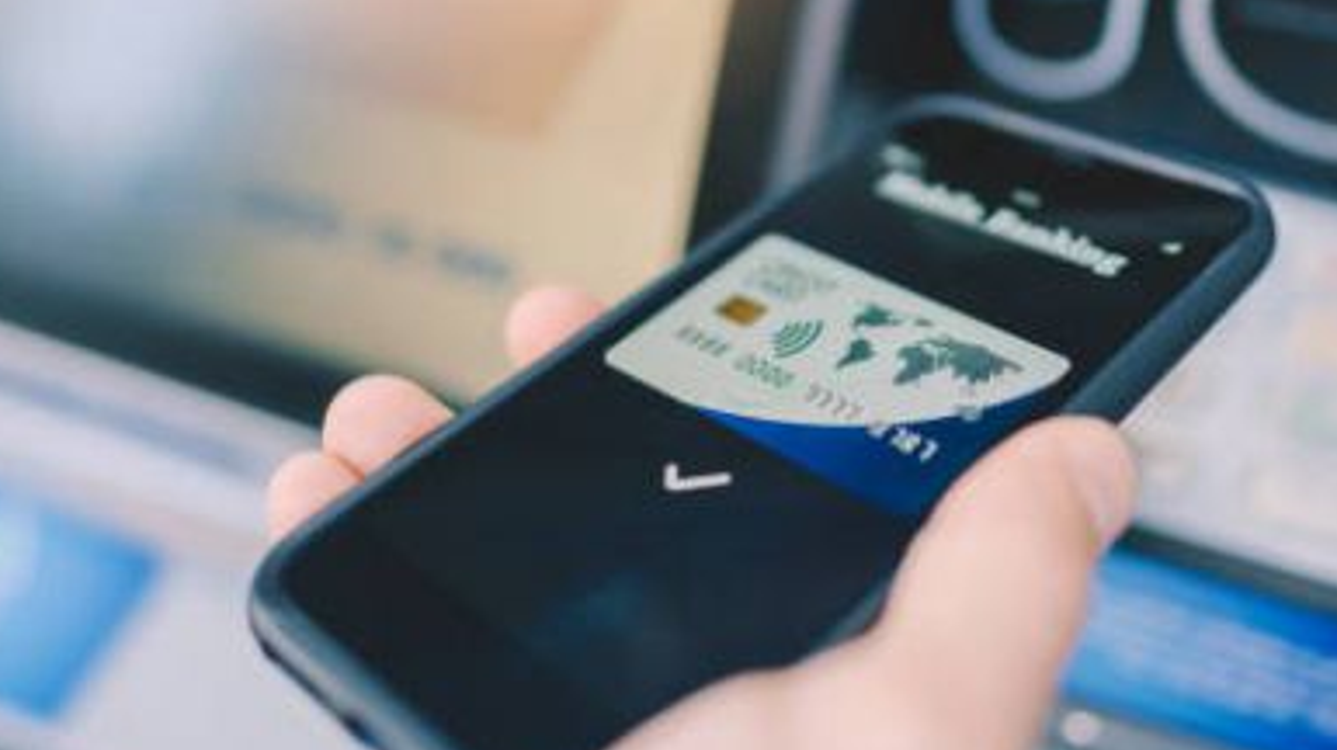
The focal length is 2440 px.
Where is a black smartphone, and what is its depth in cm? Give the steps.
Position in the image: (744, 449)
Edge pixels: (328, 706), (1203, 171)
Size in pixels = √((1203 - 328)² + (706 - 171)²) = 1026 px
Actual size ≈ 12.8 cm
Depth = focal length × actual size / size in pixels = 2440 × 12.8 / 1026 = 30.4 cm
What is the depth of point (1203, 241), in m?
0.32
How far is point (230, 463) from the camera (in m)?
0.41
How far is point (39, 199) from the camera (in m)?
0.43
